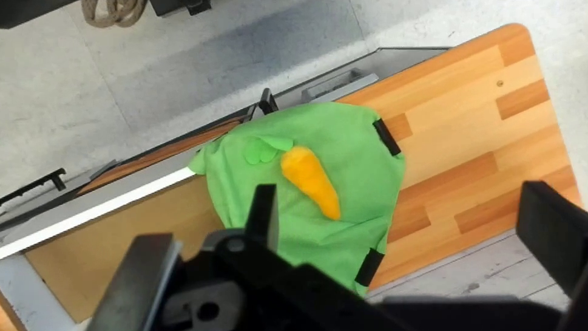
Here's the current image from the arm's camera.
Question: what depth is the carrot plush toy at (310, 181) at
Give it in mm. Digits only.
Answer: 520

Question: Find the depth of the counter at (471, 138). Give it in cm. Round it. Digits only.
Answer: 55

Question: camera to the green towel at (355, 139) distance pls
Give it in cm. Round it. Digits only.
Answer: 54

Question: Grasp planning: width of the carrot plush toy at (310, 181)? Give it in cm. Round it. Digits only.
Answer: 4

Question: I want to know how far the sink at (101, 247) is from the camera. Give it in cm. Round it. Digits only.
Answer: 65

